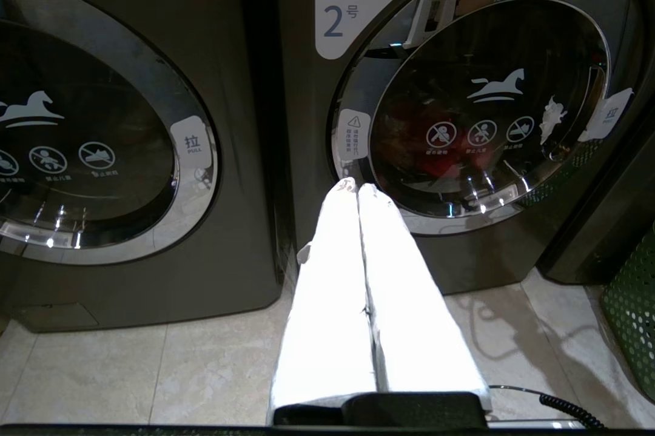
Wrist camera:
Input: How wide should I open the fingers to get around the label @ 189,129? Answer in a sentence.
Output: The label @ 189,129 is roughly 5.5 cm across.
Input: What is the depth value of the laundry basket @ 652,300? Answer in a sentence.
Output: The distance between the lens and the laundry basket @ 652,300 is 89.4 cm.
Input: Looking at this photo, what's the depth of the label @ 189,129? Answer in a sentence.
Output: Along the camera's viewing axis, the label @ 189,129 is 64.2 cm out.
